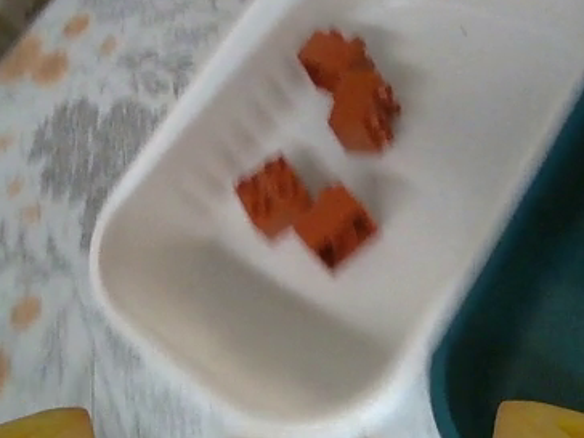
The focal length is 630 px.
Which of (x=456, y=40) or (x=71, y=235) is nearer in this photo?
(x=456, y=40)

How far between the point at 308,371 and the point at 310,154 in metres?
0.114

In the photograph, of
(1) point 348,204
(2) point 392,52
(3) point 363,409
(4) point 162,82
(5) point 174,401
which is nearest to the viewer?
(3) point 363,409

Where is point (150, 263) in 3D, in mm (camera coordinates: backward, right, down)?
(-302, -68, 21)

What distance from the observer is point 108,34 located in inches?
17.54

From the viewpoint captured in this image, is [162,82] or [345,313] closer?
[345,313]

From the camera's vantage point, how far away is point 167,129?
0.983 feet

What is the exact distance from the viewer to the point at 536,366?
10.02 inches

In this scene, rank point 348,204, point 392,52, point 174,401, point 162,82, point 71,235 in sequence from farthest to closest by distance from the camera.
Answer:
1. point 162,82
2. point 71,235
3. point 392,52
4. point 174,401
5. point 348,204

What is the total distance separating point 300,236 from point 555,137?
0.114 meters

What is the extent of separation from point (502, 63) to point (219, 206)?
16.4 cm

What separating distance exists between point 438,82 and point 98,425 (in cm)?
24.8

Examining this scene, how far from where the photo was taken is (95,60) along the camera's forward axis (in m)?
0.440

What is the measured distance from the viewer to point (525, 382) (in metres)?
0.254

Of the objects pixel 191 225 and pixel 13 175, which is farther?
pixel 13 175

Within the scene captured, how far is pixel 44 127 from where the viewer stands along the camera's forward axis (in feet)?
1.413

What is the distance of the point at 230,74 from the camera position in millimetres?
314

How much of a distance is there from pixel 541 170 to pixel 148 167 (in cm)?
17.4

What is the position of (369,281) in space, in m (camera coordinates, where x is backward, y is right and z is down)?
(-0.293, 0.036, 0.029)

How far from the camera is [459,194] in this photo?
0.293 m

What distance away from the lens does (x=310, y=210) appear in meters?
0.285

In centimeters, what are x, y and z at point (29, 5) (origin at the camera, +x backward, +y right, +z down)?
(-56.0, -24.0, -19.5)

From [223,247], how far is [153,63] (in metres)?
0.157
